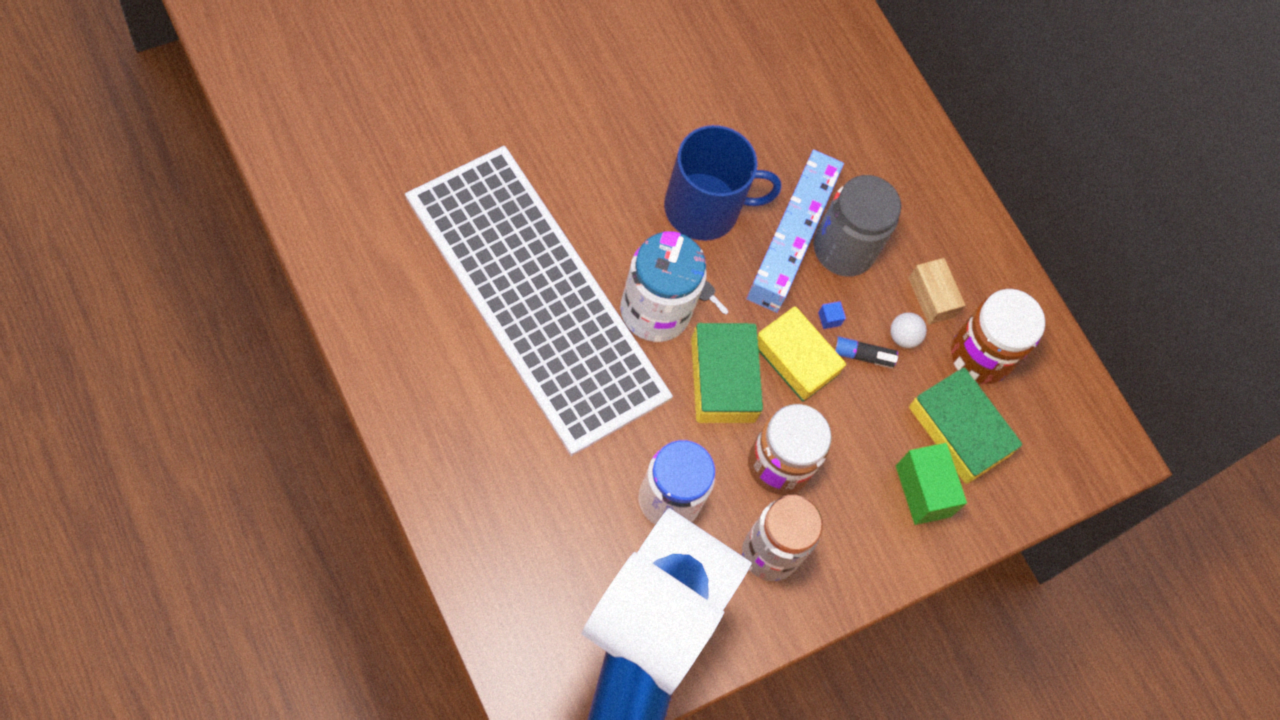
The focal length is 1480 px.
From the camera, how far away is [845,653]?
2.362 metres

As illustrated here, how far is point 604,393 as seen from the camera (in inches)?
63.30

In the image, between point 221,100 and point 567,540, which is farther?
point 221,100

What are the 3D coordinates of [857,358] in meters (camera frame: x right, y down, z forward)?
(0.245, -0.002, 1.664)

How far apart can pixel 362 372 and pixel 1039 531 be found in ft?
2.494

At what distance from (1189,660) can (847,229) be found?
122.9cm

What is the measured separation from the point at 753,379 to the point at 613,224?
0.254 meters

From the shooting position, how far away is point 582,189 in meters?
1.715

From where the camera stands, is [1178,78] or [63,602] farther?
[63,602]

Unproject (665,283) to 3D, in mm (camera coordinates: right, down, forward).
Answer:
(27, -80, 1543)

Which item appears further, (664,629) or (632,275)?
(632,275)

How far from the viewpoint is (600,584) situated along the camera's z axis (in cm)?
154.1

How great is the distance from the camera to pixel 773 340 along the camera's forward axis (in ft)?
5.364

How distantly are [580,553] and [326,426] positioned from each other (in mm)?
959

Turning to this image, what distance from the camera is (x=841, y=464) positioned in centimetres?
162.6

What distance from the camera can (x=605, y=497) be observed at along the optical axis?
5.177ft

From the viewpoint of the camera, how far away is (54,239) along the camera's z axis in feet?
8.066
